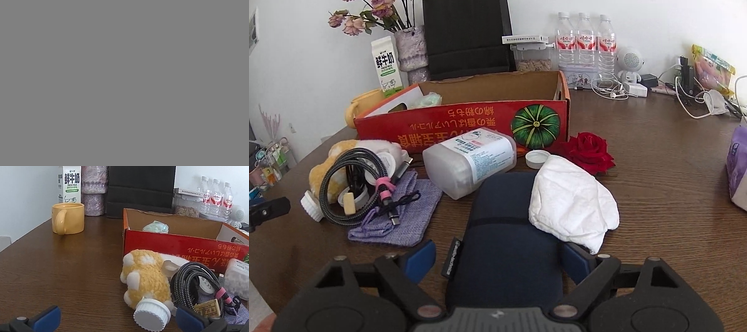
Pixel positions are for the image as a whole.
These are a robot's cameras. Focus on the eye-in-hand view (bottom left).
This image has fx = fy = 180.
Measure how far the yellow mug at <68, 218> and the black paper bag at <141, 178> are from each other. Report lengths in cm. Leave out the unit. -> 34.9
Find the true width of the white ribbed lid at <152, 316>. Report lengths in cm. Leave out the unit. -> 3.9
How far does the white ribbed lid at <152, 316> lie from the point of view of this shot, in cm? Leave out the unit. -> 18.0
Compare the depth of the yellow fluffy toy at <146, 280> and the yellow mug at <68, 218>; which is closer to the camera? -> yellow fluffy toy
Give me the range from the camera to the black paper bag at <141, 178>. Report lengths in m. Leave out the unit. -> 0.639
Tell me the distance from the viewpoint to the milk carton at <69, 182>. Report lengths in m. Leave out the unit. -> 0.599
